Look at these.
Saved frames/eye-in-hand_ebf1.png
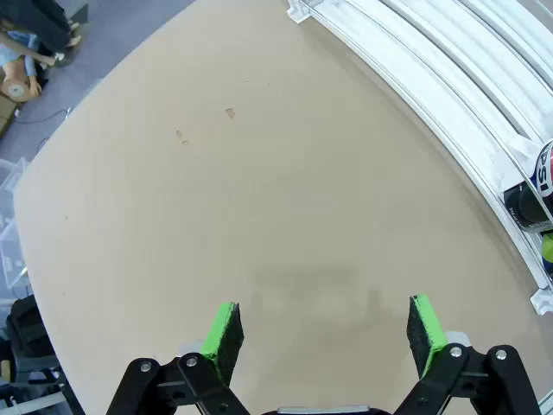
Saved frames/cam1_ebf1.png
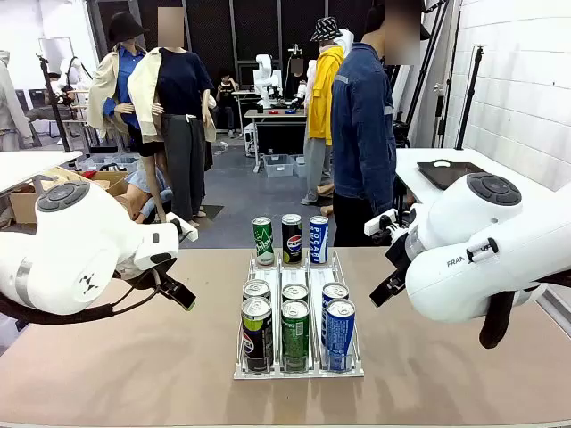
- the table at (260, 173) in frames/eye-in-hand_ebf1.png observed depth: 273 mm
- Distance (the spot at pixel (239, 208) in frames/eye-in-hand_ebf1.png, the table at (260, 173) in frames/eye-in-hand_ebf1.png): 36 mm
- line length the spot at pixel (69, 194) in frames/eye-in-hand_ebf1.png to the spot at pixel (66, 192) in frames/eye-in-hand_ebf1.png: 9 mm
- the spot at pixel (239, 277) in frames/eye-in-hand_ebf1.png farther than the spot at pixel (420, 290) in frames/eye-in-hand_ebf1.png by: 40 mm
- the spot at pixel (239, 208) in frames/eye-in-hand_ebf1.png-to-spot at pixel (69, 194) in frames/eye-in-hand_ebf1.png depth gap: 66 mm
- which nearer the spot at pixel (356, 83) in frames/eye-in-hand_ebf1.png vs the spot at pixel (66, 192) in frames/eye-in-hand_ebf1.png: the spot at pixel (356, 83) in frames/eye-in-hand_ebf1.png
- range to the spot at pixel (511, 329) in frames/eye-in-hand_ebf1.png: 197 mm
